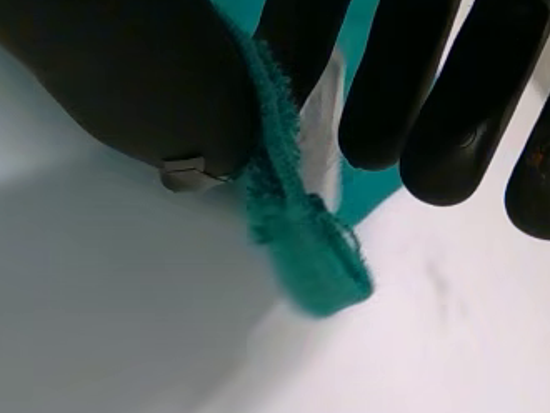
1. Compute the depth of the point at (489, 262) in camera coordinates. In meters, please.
It's roughly 0.392m from the lens.
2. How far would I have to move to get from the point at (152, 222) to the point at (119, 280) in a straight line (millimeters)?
27mm or so.
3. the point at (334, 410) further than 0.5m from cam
No.
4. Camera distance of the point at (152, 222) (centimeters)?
That's 23.9cm.
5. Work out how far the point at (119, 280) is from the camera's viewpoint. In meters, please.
Maybe 0.220m.
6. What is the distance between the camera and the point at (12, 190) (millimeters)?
It's roughly 211mm from the lens.
